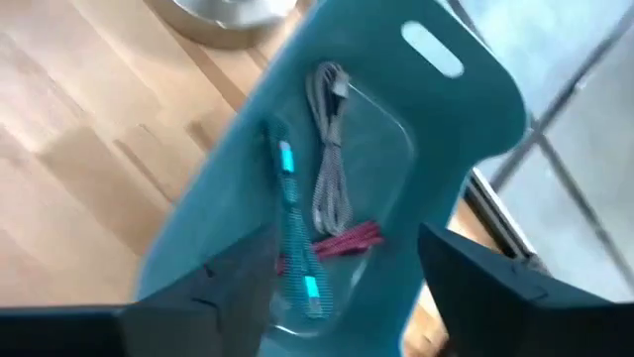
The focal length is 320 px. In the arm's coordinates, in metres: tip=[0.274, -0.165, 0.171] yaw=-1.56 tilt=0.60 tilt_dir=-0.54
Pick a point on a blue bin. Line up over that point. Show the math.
Blue bin: pixel (430, 122)
Going straight down, the gripper lands at: (265, 227)
Gap right in the image ≈ 0.148 m
Gap up in the image ≈ 0.100 m
Image right, in the arm's axes = (cos(yaw), sin(yaw)) = (cos(-1.56), sin(-1.56)) = (0.011, -1.000)
Image up, in the arm's axes = (-sin(yaw), cos(yaw)) = (1.000, 0.011)
Move = gap right * image right + gap up * image up = 0.148 * (0.011, -1.000) + 0.100 * (1.000, 0.011) = (0.102, -0.147) m
New position = tip + move = (0.274, -0.165) + (0.102, -0.147) = (0.376, -0.312) m
Distance to move = sqrt(0.102^2 + (-0.147)^2) = 0.179 m
Already lined up (within 0.02 m)? 0.179 >= 0.02, so no
